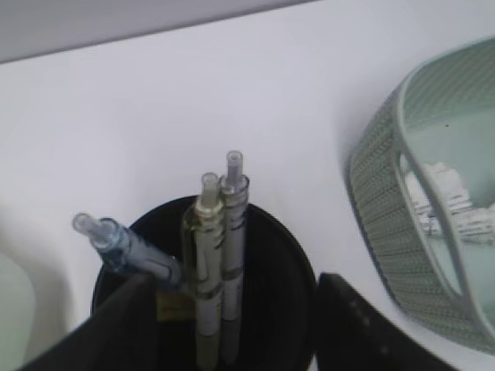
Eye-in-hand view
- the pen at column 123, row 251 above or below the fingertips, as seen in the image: above
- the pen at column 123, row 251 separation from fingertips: 4 cm
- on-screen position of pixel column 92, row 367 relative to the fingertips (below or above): below
